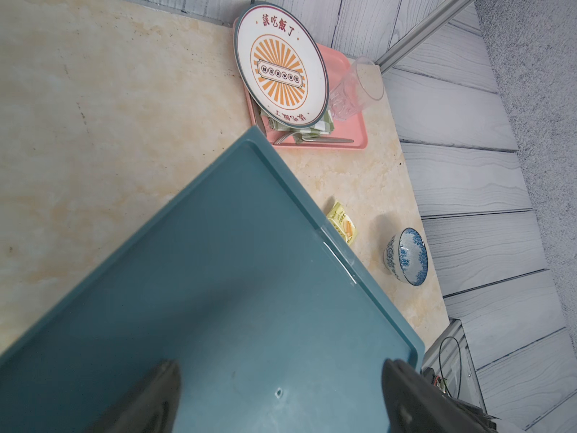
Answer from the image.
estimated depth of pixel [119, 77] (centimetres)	30
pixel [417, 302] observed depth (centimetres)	61
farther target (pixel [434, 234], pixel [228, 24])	pixel [434, 234]
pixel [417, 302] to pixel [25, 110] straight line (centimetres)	76
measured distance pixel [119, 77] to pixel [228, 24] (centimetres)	23
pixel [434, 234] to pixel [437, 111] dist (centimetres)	31
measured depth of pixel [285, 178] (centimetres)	14
